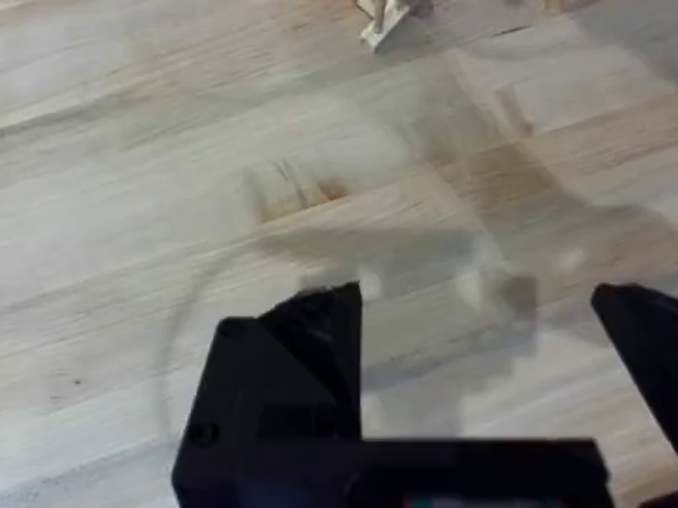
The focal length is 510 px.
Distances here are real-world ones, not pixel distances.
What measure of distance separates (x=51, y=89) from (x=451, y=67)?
327 mm

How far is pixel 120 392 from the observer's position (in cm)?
41.8

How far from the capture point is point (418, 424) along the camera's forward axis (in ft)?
1.362

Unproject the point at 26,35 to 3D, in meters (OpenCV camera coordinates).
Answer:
(-0.253, -0.177, 0.430)

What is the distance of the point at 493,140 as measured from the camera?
0.424 m

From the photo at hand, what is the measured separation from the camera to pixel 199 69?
1.405ft

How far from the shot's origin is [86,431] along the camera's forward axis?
1.368 feet

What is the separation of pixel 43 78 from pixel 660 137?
0.512 m

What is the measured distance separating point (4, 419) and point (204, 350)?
0.164 m

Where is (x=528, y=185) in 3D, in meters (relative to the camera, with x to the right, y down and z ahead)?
(0.159, -0.057, 0.423)

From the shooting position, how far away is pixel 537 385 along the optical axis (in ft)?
1.364

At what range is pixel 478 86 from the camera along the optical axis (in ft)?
1.399

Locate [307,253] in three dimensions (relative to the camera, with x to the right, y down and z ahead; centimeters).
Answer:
(-2.6, -0.1, 42.1)

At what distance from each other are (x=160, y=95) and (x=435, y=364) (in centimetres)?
31.5

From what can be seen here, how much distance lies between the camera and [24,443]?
1.367 ft

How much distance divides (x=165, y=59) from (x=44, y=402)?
0.292m

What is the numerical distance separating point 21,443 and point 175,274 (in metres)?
0.179

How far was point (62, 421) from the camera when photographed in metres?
0.417
